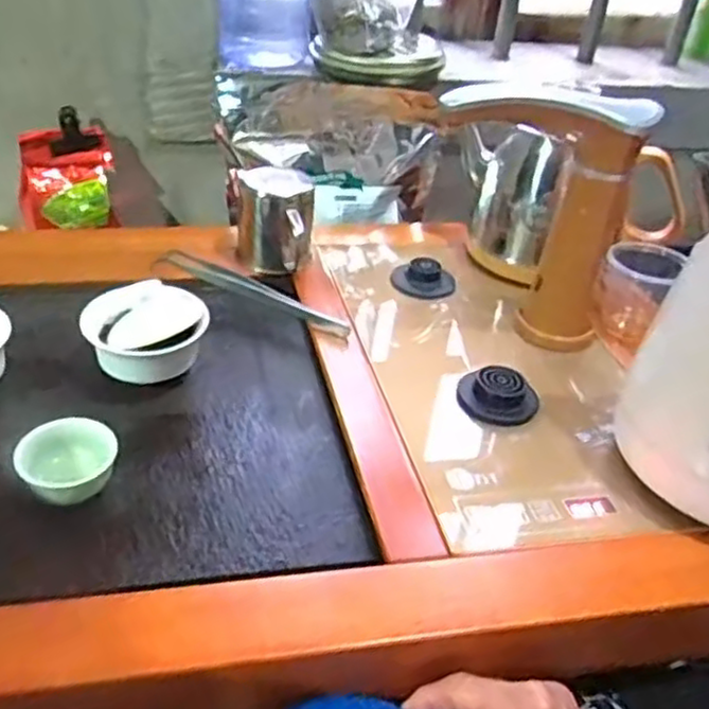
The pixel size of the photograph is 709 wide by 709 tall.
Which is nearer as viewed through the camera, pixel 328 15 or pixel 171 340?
pixel 171 340

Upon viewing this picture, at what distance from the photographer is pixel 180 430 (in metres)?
0.493

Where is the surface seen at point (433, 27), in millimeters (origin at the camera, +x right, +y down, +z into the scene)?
(106, -444, 1004)

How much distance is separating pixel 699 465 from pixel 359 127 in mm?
489

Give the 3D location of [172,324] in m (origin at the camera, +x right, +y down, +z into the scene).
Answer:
(-0.128, -0.021, 0.511)

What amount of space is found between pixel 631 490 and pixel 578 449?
4.3 centimetres

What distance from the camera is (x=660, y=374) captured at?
1.497 ft

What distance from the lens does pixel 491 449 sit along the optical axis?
0.488 m

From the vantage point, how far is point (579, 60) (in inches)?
38.26

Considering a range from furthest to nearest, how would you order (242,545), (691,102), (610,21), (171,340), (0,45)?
(610,21)
(691,102)
(0,45)
(171,340)
(242,545)

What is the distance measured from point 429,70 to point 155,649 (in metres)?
0.683

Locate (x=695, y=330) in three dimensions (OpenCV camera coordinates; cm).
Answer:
(19.1, -1.4, 43.5)

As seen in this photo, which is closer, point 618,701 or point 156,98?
point 618,701

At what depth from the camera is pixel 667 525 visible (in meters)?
0.460

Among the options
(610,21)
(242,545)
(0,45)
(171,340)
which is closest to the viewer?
(242,545)

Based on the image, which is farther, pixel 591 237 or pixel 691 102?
pixel 691 102

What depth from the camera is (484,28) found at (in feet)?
3.356

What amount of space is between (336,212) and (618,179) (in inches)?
12.43

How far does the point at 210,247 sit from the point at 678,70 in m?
0.688

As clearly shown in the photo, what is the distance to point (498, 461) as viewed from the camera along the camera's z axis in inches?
19.02

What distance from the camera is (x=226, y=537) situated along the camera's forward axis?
428 millimetres

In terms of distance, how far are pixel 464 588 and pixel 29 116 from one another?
652 mm

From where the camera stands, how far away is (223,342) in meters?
0.592
